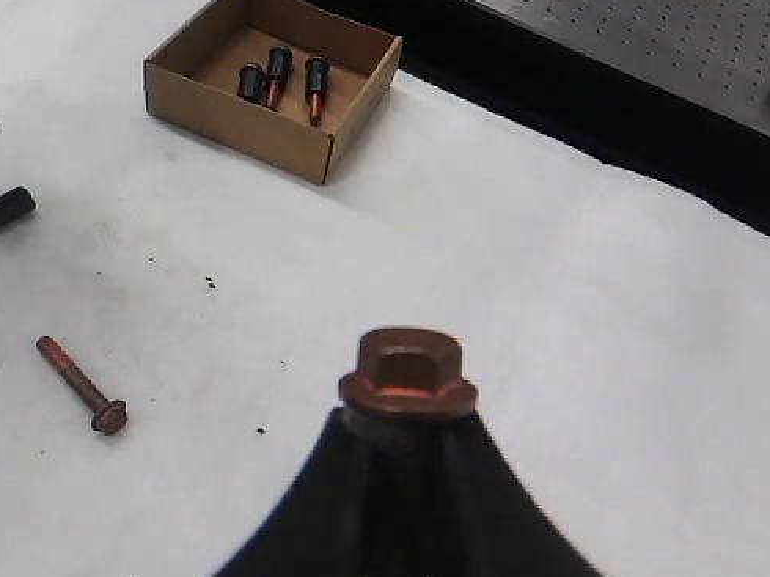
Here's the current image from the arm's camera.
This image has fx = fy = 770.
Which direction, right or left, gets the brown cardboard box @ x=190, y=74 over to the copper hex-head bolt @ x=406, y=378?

Right

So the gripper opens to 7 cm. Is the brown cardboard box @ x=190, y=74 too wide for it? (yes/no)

Yes

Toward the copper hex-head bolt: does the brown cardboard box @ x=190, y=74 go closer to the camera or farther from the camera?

Closer

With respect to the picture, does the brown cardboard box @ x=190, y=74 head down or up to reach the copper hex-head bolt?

Down

